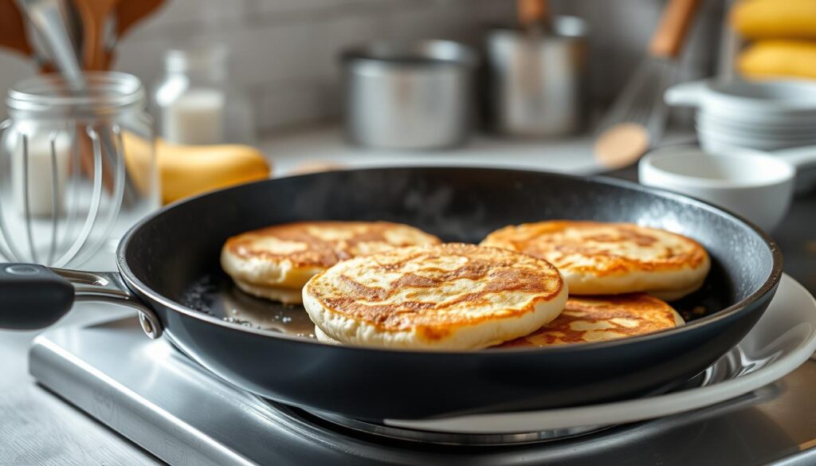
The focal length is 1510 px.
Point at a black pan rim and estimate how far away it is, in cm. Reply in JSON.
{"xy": [508, 351], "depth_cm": 64.5}
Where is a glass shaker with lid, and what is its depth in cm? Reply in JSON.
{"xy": [201, 99], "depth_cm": 123.4}
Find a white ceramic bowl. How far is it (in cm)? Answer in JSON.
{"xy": [724, 180], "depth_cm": 98.6}
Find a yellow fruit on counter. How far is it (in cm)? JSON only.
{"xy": [196, 165], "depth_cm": 104.8}
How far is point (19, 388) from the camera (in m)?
0.808
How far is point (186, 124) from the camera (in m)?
1.222
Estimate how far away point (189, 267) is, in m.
0.840
